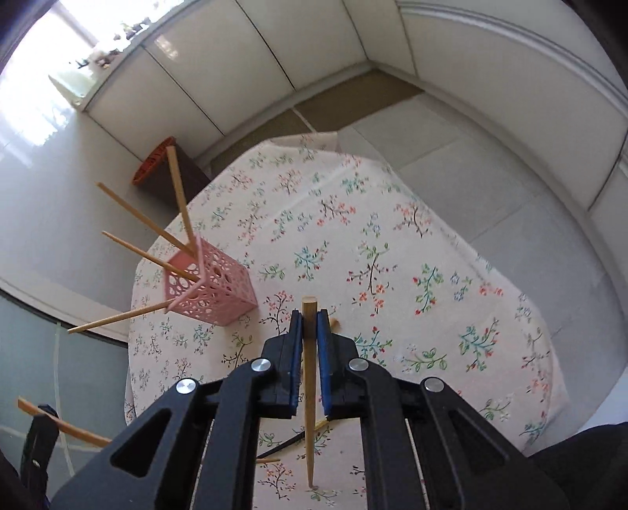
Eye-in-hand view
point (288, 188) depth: 15.1 inches.
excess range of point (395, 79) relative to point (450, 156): 10.2 inches.
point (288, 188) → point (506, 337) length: 14.5 inches.
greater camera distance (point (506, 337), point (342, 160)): Point (342, 160).
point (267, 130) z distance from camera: 39.8 inches.
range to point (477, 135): 21.9 inches.
